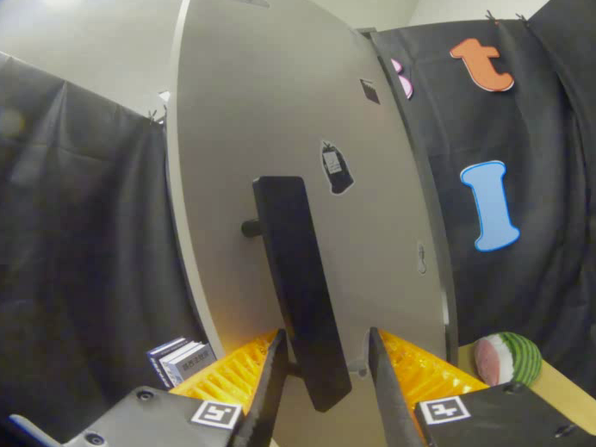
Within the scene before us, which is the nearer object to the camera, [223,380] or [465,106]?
[223,380]

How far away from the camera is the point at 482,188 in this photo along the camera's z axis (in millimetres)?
683

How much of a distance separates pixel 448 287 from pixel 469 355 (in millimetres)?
460

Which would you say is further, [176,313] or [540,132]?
[176,313]

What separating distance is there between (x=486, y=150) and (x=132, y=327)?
4.228 feet

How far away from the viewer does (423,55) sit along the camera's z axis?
703 millimetres

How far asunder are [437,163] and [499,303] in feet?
1.784

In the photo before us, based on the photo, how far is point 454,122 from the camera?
696 millimetres

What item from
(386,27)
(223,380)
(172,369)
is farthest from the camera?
(386,27)

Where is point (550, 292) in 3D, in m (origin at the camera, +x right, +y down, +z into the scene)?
(0.792, 0.261, 0.601)

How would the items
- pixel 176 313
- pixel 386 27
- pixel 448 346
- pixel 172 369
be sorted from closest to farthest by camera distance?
pixel 448 346 → pixel 172 369 → pixel 176 313 → pixel 386 27

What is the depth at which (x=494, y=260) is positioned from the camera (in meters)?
0.684

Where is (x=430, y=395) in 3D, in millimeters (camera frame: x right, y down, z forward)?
(45, 71, 74)

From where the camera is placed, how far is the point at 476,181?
68.9cm

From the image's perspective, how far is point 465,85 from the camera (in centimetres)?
66.0

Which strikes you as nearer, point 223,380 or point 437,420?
point 437,420

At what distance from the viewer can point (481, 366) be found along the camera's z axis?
0.479m

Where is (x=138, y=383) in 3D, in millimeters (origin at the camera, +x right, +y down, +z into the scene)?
(-563, 616, 690)

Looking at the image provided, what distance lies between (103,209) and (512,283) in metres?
1.352

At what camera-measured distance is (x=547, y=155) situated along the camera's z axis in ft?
1.882

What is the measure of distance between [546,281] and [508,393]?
90.4cm

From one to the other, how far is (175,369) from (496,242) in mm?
939

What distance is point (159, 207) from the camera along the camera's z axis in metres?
1.040
